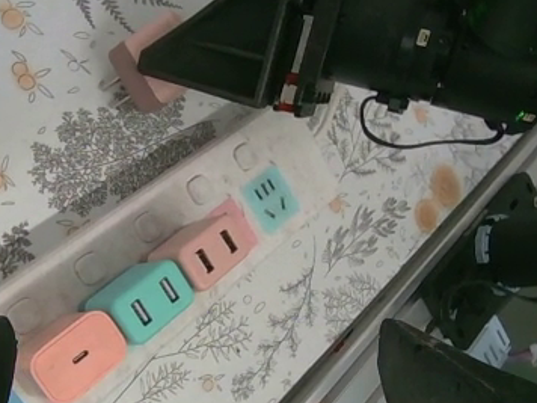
**Is the end effector's horizontal position to the right of the salmon plug at column 74, row 352? (yes/no)**
yes

**In the picture, would the salmon plug at column 74, row 352 be moved right or left to get to the small teal plug at column 267, row 193?**
right

**For the small teal plug at column 267, row 193 to reach the salmon plug at column 74, row 352, which vertical direction in the image does it need to move?**
down

**The salmon plug at column 74, row 352 is fixed. To meet it, should the small teal plug at column 267, row 193 go farther from the camera or closer to the camera? Reply with one of those two words.**
closer

